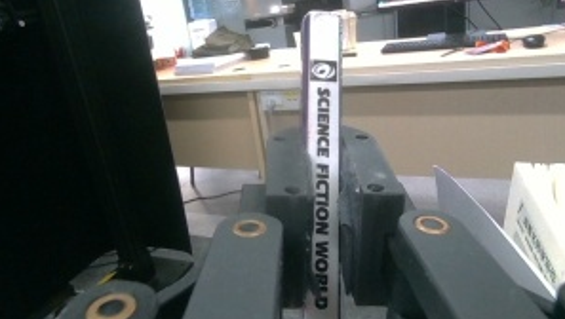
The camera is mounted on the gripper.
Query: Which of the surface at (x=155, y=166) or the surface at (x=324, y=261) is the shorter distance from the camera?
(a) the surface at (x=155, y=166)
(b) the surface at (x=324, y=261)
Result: b
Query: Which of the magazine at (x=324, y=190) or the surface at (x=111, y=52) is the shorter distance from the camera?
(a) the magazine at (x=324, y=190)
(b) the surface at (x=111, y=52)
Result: a
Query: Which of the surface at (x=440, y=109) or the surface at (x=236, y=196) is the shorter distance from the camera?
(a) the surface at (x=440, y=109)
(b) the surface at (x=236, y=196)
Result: a
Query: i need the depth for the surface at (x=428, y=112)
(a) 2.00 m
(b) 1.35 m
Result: b
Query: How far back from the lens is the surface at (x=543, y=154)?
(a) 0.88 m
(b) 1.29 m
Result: b
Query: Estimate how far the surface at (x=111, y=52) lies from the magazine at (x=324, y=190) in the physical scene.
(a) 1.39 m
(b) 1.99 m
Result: a
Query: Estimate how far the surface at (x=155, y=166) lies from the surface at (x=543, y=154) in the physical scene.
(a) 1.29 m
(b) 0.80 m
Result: a
